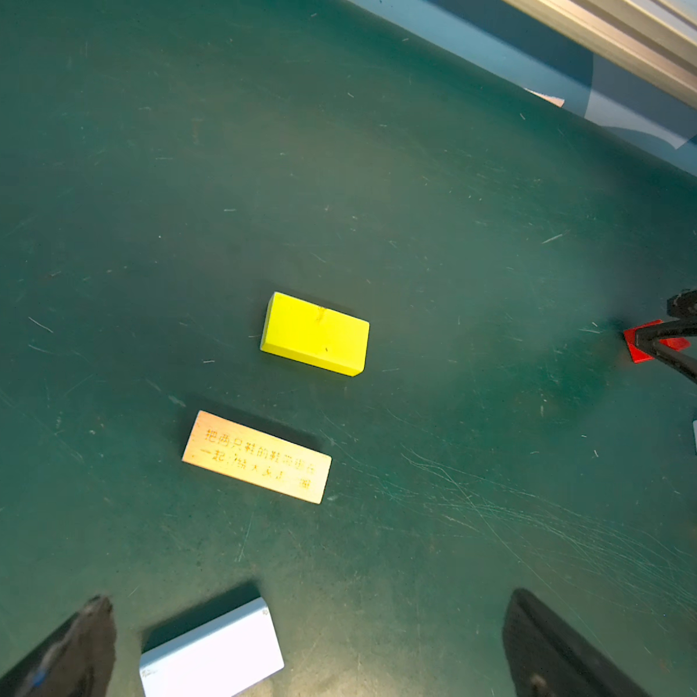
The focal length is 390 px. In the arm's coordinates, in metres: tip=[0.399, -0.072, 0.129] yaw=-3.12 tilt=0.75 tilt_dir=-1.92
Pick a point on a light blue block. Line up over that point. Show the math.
Light blue block: pixel (210, 651)
Spot straight below the gripper: (241, 516)
Error right in the image ≈ -0.014 m
Error up in the image ≈ -0.052 m
Image right, in the arm's axes = (cos(yaw), sin(yaw)) = (cos(-3.12), sin(-3.12)) = (-1.000, -0.022)
Image up, in the arm's axes = (-sin(yaw), cos(yaw)) = (0.022, -1.000)
Move = error right * image right + error up * image up = -0.014 * (-1.000, -0.022) + (-0.052) * (0.022, -1.000) = (0.013, 0.052) m
Target = tip + move = (0.399, -0.072) + (0.013, 0.052) = (0.412, -0.020) m
Length of the move = sqrt(0.013^2 + 0.052^2) = 0.054 m
Lined up to begin with (within 0.02 m)? 0.054 >= 0.02, so no
